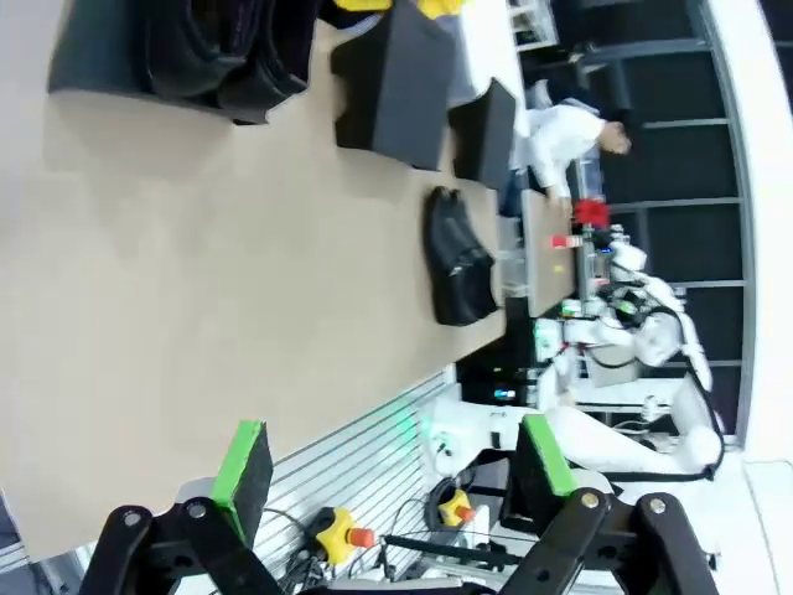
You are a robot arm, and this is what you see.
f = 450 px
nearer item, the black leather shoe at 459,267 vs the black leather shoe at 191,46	The black leather shoe at 191,46
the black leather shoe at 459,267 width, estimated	11.4cm
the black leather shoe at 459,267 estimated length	26.3cm
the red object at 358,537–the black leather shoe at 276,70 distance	70.5cm
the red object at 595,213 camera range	375.5cm
